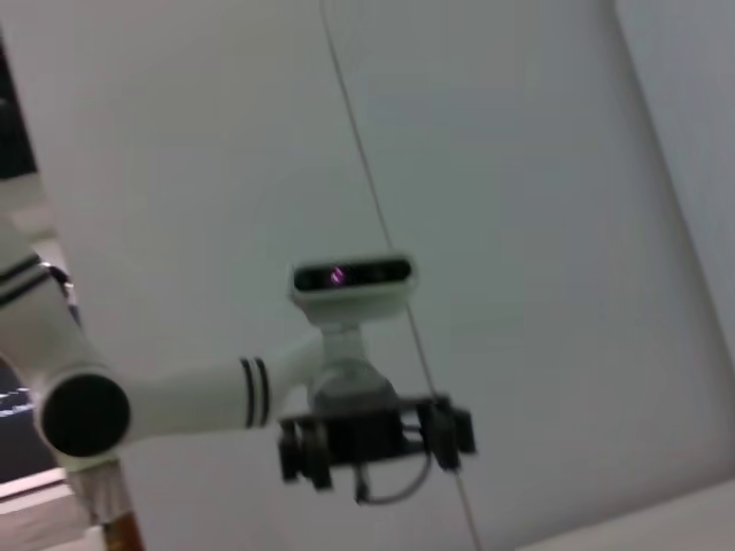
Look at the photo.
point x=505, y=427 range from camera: 0.86 m.
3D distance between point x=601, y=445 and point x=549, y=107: 0.42 m.
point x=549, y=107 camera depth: 0.87 m.
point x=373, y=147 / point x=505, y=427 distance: 0.39 m.
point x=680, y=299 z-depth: 0.87 m.
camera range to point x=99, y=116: 0.87 m.
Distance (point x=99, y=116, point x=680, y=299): 0.75 m.
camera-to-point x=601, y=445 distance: 0.87 m.
